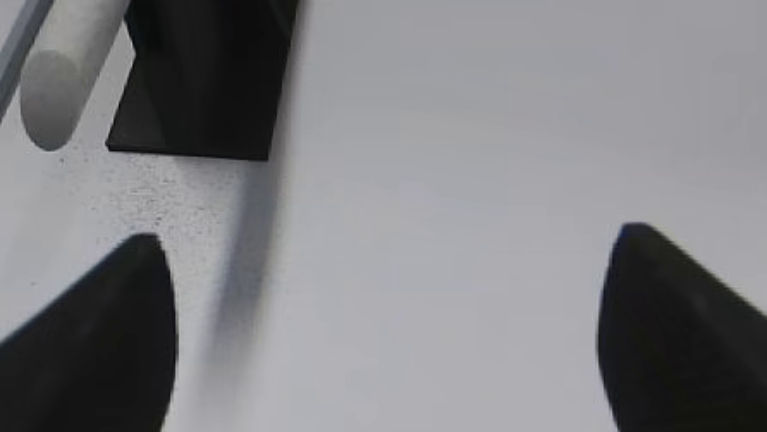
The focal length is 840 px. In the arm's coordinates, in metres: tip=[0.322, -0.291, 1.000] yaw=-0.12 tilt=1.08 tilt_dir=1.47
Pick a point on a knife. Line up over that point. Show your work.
Knife: at (92, 7)
Going straight down, the gripper lands: below the image
Gap right in the image ≈ -0.094 m
Gap up in the image ≈ 0.137 m
Image right, in the arm's axes = (cos(yaw), sin(yaw)) = (cos(-0.12), sin(-0.12)) = (0.993, -0.120)
Image up, in the arm's axes = (-sin(yaw), cos(yaw)) = (0.120, 0.993)
Move = gap right × image right + gap up × image up = -0.094 × (0.993, -0.120) + 0.137 × (0.120, 0.993) = (-0.077, 0.147) m
Goal = tip + move = (0.322, -0.291) + (-0.077, 0.147) = (0.245, -0.144) m
Distance to move = √((-0.077)² + 0.147²) = 0.166 m
Lined up already (within 0.02 m)? 0.166 ≥ 0.02, so no
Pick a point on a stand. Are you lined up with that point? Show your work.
Stand: at (219, 0)
Going straight down, the gripper lands: below the image
Gap right in the image ≈ -0.082 m
Gap up in the image ≈ 0.237 m
Image right, in the arm's axes = (cos(yaw), sin(yaw)) = (cos(-0.12), sin(-0.12)) = (0.993, -0.120)
Image up, in the arm's axes = (-sin(yaw), cos(yaw)) = (0.120, 0.993)
Move = gap right × image right + gap up × image up = -0.082 × (0.993, -0.120) + 0.237 × (0.120, 0.993) = (-0.053, 0.245) m
Goal = tip + move = (0.322, -0.291) + (-0.053, 0.245) = (0.269, -0.046) m
Distance to move = √((-0.053)² + 0.245²) = 0.251 m
Lined up (within 0.02 m)? 0.251 ≥ 0.02, so no
